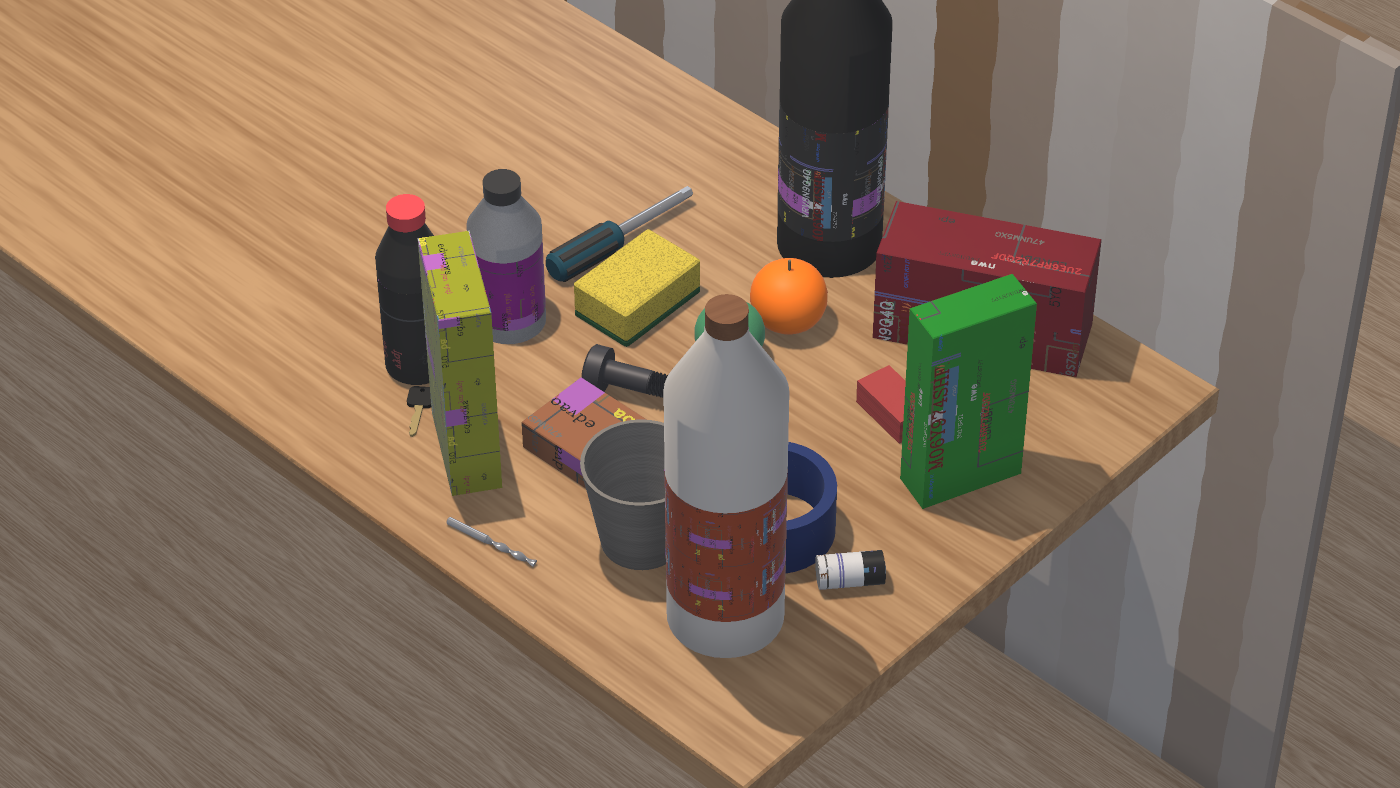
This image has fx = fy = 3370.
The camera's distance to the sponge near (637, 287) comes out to 2.72 metres.
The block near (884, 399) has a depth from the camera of 2.64 metres.
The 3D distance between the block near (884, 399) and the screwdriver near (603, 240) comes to 0.29 metres.
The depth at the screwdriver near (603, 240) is 2.78 metres.
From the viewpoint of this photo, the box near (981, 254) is 2.66 metres away.
